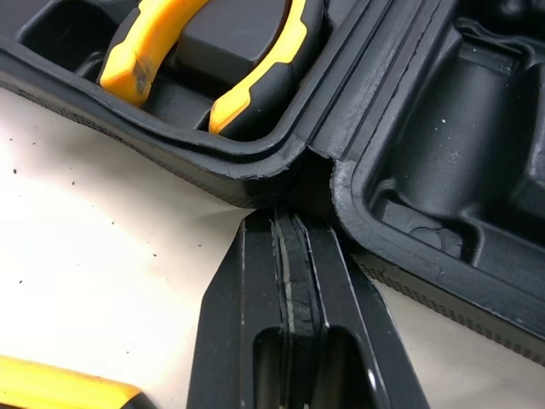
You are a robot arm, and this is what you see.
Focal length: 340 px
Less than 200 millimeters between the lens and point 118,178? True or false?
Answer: True
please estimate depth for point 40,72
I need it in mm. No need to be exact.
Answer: 80 millimeters
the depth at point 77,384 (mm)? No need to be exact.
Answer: 82 millimeters
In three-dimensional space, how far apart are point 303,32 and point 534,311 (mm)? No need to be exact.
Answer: 82 millimeters
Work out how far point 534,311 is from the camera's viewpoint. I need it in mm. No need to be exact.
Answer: 61 millimeters
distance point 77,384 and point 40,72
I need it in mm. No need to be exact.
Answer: 76 millimeters
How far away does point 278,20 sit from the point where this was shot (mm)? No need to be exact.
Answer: 96 millimeters
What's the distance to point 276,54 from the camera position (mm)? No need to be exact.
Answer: 87 millimeters
